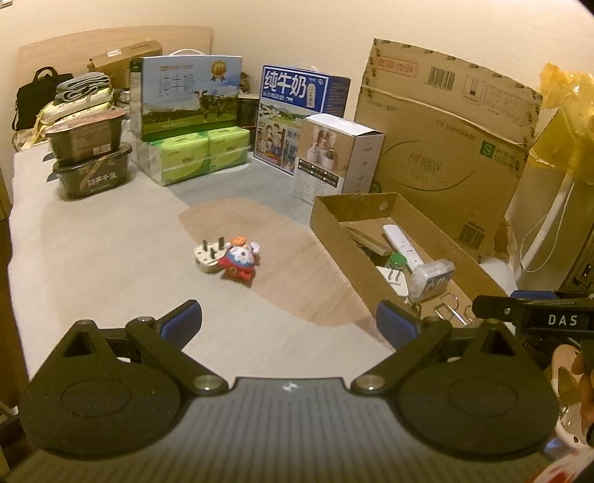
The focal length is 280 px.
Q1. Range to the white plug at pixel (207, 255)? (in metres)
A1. 0.397

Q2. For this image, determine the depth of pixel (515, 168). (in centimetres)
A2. 39.1

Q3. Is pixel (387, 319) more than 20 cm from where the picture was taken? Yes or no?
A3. no

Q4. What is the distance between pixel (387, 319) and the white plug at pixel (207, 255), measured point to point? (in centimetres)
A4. 32.4

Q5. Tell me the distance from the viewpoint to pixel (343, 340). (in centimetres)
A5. 33.5

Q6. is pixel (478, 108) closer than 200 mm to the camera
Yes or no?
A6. no

